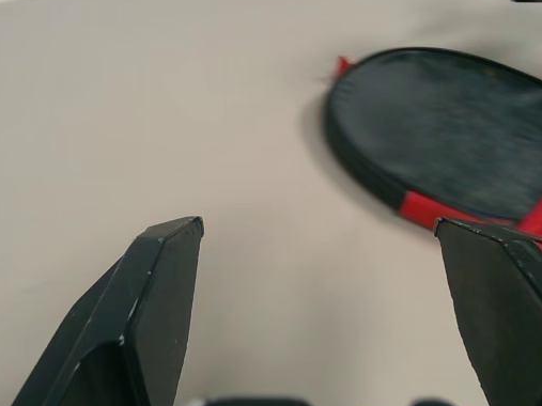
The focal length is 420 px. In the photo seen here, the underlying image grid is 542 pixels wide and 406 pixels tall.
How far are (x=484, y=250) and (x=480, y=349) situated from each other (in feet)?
0.06

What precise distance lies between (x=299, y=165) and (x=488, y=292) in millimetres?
177

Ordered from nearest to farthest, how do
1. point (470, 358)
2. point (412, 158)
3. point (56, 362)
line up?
point (56, 362)
point (470, 358)
point (412, 158)

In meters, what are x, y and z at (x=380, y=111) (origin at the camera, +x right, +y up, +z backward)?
(0.069, 0.058, -0.259)

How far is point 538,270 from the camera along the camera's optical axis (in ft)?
0.22

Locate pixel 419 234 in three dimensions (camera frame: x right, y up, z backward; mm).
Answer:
(78, -16, -216)

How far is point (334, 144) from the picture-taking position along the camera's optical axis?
25.1 cm

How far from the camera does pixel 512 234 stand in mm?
77

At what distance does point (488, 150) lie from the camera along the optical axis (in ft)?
0.80

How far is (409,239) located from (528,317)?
0.498 ft

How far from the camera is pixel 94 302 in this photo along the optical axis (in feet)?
0.21

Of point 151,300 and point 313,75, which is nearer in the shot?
point 151,300

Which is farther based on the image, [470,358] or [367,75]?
[367,75]

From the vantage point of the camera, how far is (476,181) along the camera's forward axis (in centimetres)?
22.4

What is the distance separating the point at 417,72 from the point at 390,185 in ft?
0.42

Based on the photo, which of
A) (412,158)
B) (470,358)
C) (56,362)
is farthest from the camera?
(412,158)

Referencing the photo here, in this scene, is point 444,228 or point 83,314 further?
point 444,228

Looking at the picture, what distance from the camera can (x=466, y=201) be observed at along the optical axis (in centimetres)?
21.1

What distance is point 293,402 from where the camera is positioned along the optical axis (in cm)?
5.6

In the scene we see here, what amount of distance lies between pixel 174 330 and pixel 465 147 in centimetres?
22.0

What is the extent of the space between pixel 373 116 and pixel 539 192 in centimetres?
10.2

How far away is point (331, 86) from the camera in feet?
0.91

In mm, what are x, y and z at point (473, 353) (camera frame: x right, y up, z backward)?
(41, -30, -82)
